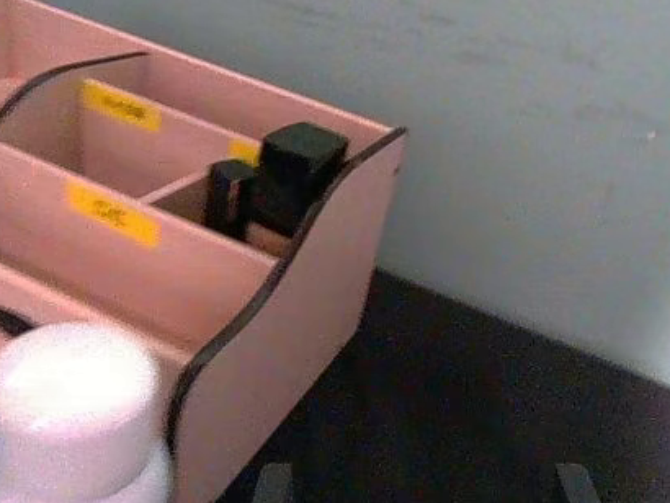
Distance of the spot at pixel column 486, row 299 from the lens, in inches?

About 18.7 in from the camera.

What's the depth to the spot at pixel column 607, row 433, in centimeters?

About 37.3 cm.

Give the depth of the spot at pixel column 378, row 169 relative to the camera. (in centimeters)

Approximately 32.5 cm.

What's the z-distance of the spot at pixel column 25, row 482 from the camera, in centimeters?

That's 14.2 cm.

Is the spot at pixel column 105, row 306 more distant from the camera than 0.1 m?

Yep.

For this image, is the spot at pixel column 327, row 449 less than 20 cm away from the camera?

Nope.

